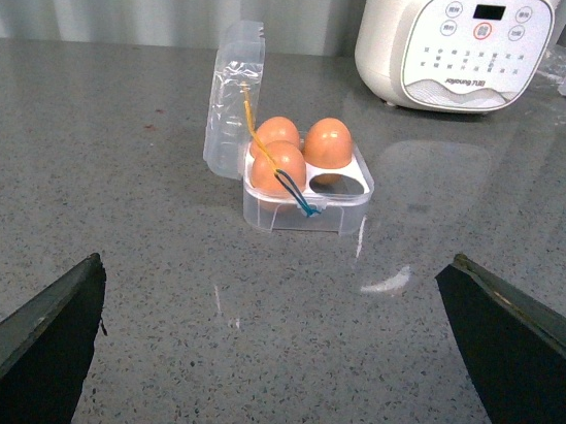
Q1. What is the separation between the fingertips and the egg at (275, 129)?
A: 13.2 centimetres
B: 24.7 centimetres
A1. B

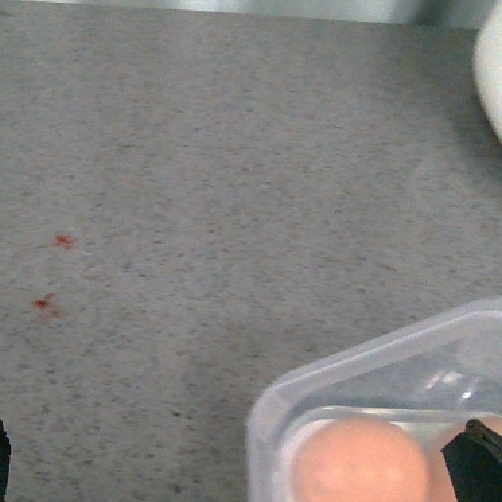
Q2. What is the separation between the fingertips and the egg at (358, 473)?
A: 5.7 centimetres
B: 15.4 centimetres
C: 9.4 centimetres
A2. C

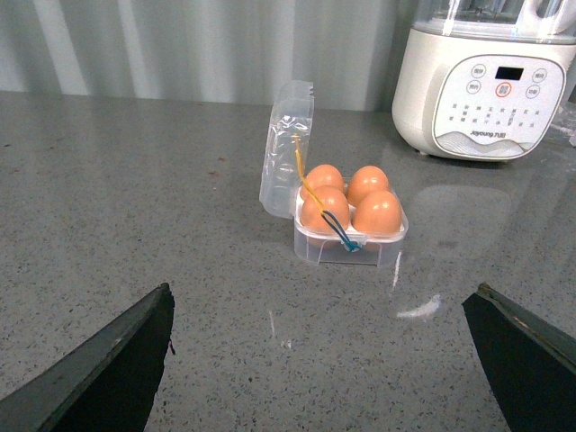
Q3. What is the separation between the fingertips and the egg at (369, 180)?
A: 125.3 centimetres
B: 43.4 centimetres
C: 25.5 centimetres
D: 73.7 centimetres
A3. C

